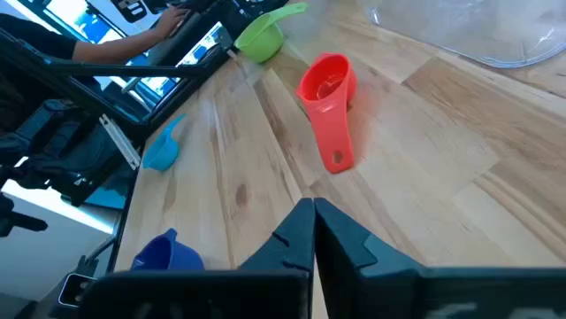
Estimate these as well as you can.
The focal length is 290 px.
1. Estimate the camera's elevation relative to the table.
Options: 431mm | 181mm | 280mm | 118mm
181mm
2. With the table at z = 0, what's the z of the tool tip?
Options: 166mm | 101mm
101mm
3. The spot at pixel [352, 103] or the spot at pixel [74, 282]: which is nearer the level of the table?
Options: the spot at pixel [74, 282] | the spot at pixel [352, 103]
the spot at pixel [352, 103]
